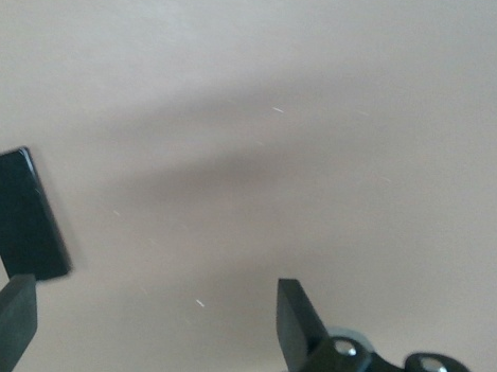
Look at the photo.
How far do I need to slide sideways to line up with the phone @ x=7, y=187 (meters)?
0.190 m to the left
Need depth of the phone @ x=7, y=187 from the camera. (in meters)
0.462 m
